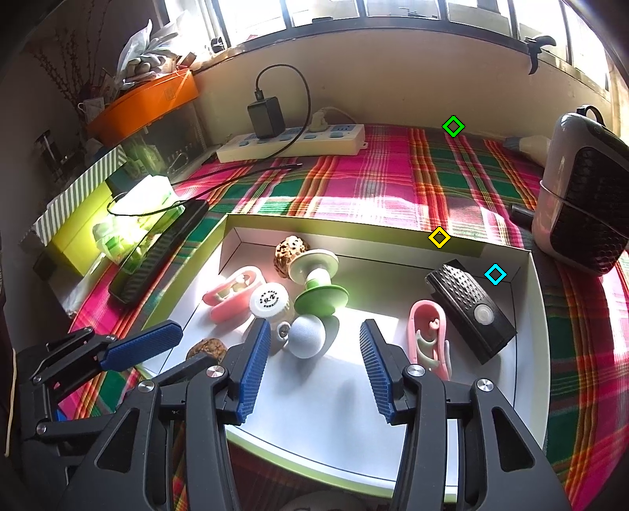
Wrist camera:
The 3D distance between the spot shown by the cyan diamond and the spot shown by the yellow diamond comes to 56 millimetres.
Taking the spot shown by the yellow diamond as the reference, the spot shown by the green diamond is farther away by 191 millimetres.
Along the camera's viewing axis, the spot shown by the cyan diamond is 139 millimetres out.
